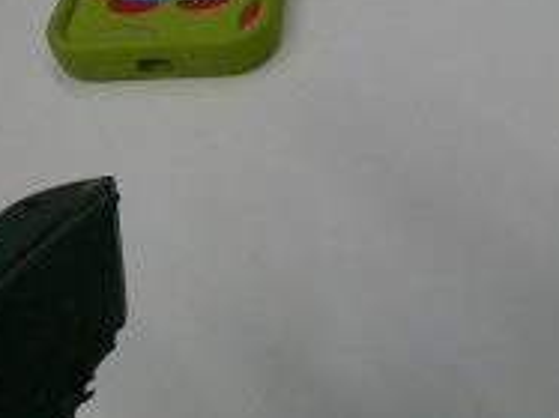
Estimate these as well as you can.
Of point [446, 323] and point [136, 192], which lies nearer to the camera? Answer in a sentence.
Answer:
Point [446, 323] is nearer the lens.
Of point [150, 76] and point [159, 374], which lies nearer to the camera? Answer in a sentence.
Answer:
Point [159, 374] is nearer the lens.
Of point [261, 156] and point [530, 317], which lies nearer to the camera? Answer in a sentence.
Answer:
Point [530, 317] is nearer the lens.
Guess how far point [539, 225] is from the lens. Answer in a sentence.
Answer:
The camera is 6.4 inches from point [539, 225].
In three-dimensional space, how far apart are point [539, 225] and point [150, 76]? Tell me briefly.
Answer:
5.1 inches or so.
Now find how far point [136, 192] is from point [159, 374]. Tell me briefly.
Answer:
Around 2.2 inches.
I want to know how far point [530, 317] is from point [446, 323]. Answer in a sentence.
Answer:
It comes to 0.8 inches.
